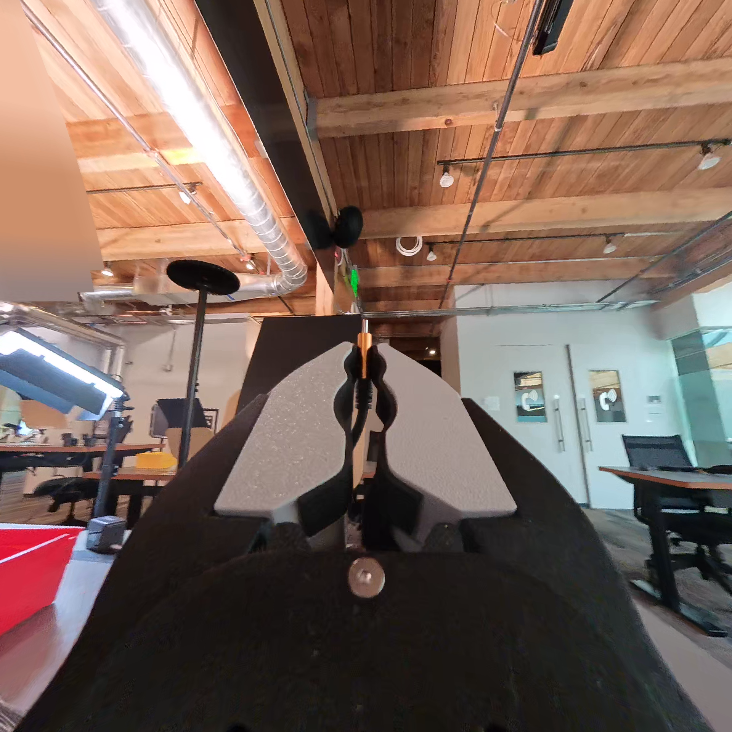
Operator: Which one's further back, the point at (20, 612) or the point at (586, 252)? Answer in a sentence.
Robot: Of the point at (20, 612) and the point at (586, 252), the more distant from the viewpoint is the point at (586, 252).
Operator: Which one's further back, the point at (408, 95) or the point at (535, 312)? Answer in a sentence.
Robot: Of the point at (408, 95) and the point at (535, 312), the more distant from the viewpoint is the point at (535, 312).
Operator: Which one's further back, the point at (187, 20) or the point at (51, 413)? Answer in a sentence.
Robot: Of the point at (187, 20) and the point at (51, 413), the more distant from the viewpoint is the point at (51, 413).
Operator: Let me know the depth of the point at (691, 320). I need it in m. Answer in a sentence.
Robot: The camera sees the point at (691, 320) at a depth of 4.22m.
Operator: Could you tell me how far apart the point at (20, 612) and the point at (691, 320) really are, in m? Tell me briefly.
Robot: The point at (20, 612) and the point at (691, 320) are 6.30m apart.
